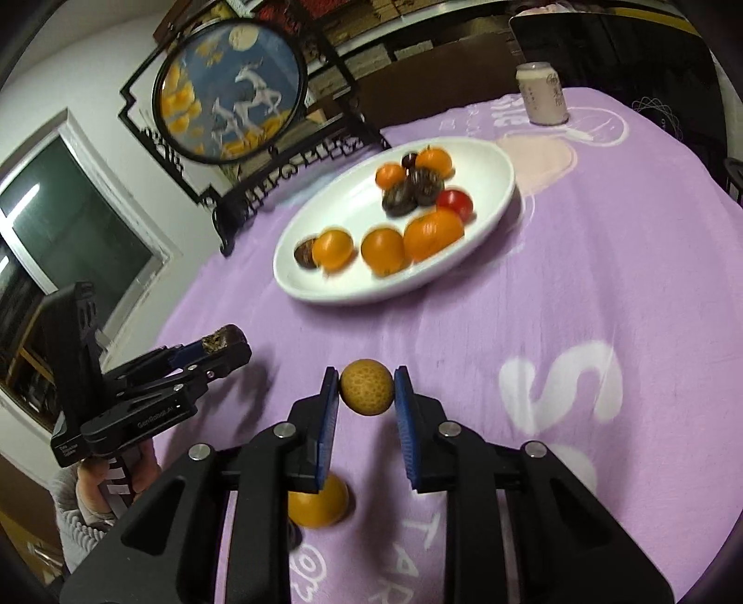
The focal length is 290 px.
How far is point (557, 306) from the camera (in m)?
0.142
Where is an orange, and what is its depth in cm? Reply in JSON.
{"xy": [319, 503], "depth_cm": 11.3}
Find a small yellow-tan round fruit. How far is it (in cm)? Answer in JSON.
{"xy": [368, 387], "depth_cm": 11.3}
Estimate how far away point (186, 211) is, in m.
1.205
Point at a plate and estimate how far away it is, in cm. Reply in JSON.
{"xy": [493, 159], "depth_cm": 23.3}
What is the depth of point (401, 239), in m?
0.209
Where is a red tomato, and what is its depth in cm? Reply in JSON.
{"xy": [454, 202], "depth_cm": 21.0}
